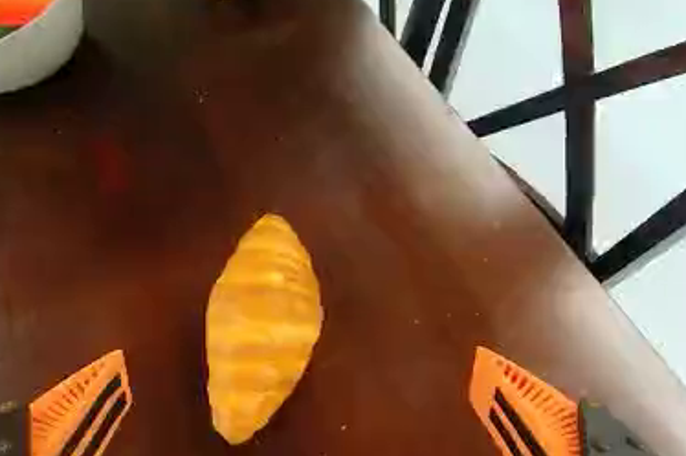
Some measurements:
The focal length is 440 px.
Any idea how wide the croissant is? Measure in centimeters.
6.6 cm
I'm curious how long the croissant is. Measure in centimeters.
12.5 cm
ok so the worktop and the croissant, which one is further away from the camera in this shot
the worktop
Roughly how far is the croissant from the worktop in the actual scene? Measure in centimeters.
19.2 cm
